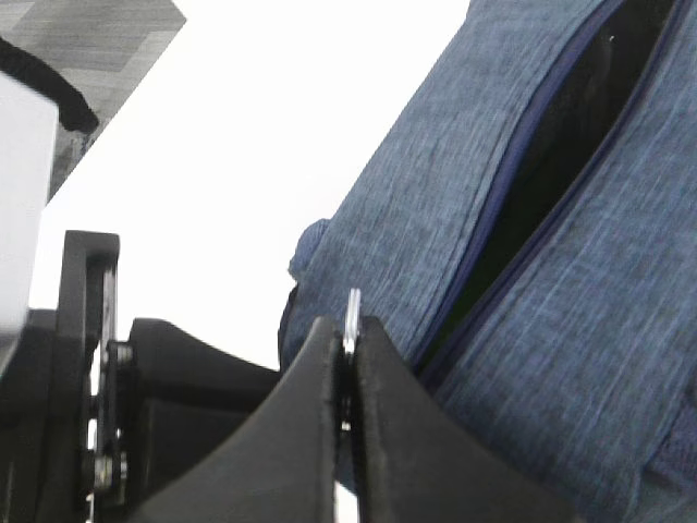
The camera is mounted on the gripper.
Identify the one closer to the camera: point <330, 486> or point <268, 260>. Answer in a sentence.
Point <330, 486> is nearer.
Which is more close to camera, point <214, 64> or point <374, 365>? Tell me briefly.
Closer: point <374, 365>
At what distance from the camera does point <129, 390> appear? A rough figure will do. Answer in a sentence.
It's about 0.13 m away.
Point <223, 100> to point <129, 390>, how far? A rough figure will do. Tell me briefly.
0.51 m or so.
